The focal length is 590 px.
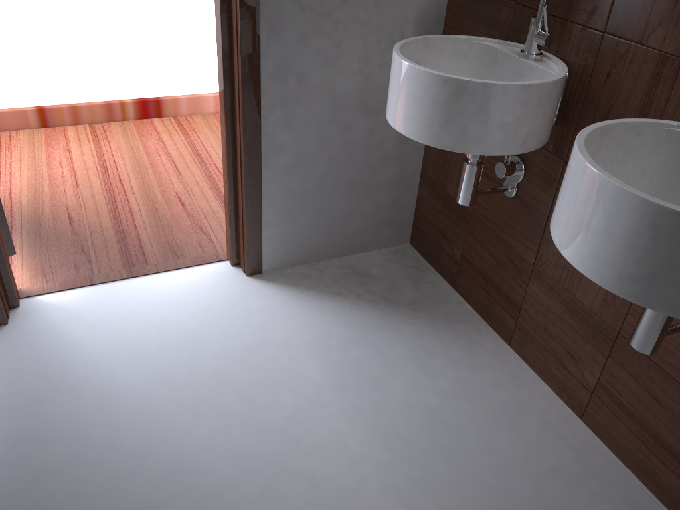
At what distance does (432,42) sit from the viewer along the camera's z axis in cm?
157

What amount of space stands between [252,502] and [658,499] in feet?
3.20

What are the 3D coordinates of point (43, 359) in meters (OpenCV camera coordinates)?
(-0.85, 0.30, 1.68)

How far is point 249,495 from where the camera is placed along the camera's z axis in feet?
4.48

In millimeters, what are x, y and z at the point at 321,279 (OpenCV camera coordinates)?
(-65, 86, 2091)

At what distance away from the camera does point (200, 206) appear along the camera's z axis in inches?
96.6

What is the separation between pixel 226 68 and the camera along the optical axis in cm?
173

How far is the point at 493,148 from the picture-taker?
4.36 feet

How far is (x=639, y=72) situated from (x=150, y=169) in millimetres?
2092

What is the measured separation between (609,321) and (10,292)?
1727 millimetres

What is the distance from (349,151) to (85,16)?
1725 millimetres

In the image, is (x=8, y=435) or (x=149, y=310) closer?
(x=8, y=435)

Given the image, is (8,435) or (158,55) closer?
(8,435)

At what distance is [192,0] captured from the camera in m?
3.00

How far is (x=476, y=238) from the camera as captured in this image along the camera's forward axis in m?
1.91

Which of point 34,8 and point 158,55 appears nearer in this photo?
point 34,8

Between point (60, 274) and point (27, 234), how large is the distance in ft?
1.05

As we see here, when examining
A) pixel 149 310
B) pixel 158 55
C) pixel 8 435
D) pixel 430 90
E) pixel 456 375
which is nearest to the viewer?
pixel 430 90

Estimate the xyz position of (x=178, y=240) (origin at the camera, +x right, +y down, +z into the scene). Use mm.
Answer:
(-613, -57, 2231)

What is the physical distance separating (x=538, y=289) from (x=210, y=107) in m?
2.28

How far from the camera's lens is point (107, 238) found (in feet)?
7.25

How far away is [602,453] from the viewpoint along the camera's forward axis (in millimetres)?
1533

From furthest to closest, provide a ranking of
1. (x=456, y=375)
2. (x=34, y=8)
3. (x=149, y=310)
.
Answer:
(x=34, y=8) → (x=149, y=310) → (x=456, y=375)
